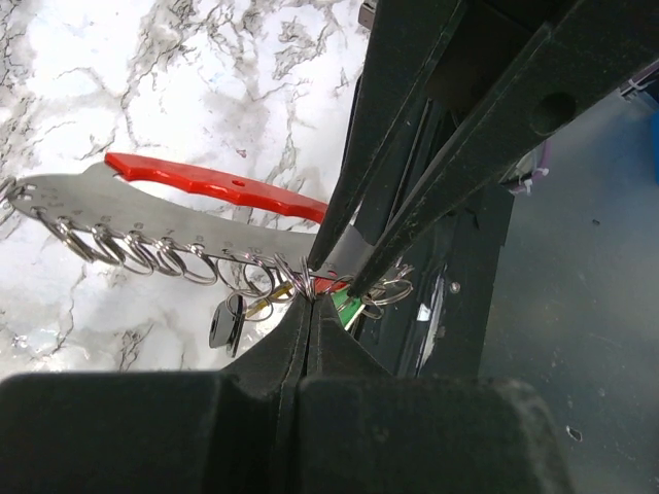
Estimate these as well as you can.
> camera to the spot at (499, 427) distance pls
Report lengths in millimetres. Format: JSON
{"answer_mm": 31}
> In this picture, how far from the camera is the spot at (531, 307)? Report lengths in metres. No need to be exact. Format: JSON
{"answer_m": 0.41}
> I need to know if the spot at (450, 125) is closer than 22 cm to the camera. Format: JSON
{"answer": false}
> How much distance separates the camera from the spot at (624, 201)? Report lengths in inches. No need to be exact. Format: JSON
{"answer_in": 21}
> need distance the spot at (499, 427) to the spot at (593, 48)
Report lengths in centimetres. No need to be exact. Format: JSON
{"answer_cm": 8}
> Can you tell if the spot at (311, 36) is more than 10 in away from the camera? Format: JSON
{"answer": true}
